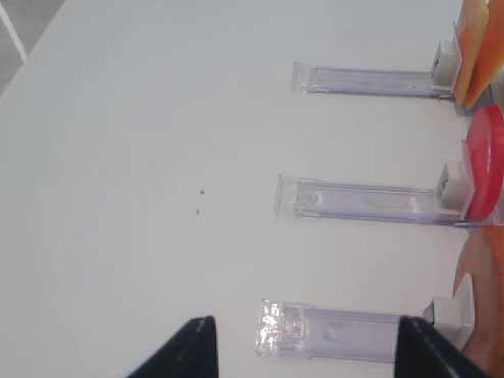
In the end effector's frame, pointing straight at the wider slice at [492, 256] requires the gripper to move down.
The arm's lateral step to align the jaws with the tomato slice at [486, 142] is 12.5 centimeters to the right.
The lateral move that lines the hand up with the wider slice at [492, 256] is 10.0 centimeters to the right.
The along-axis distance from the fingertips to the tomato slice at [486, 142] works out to 22.9 centimeters.
